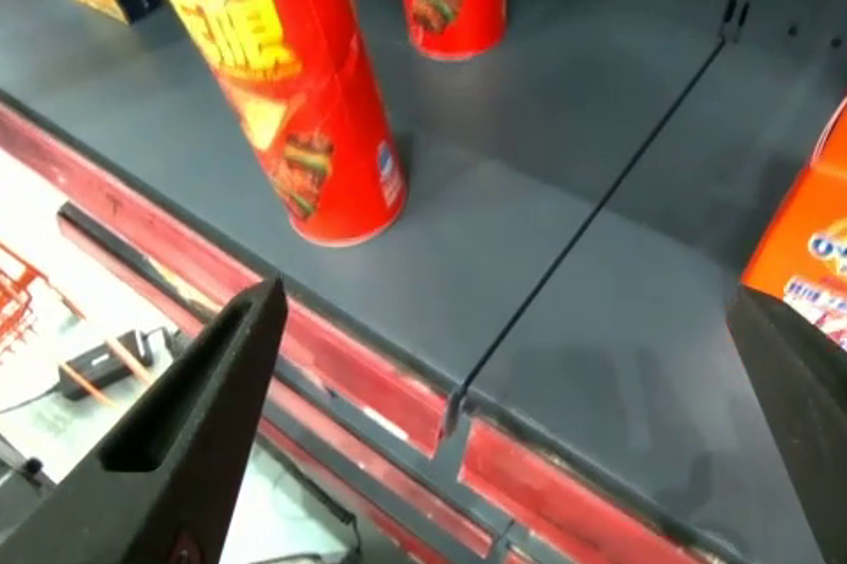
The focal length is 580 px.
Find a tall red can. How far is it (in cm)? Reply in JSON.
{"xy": [279, 44], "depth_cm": 21.2}
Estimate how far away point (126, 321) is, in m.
1.276
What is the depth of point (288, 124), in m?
0.241
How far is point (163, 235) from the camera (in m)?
0.353
